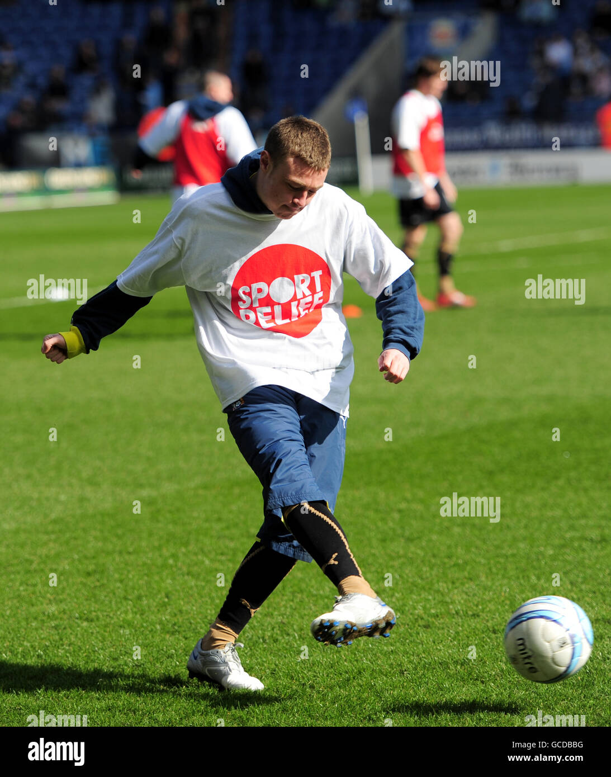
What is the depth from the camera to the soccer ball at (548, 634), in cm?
624.6
